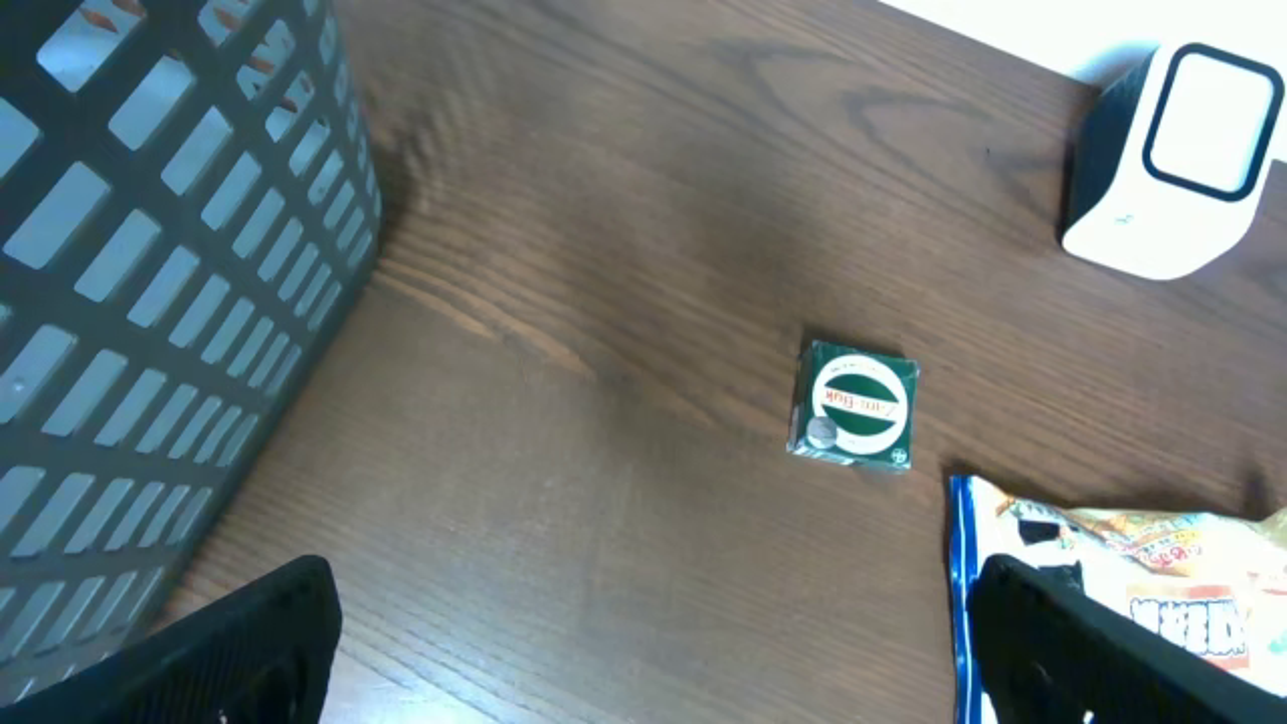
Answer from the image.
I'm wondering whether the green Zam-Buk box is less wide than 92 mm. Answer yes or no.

Yes.

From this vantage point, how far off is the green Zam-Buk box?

Estimated at 366 mm.

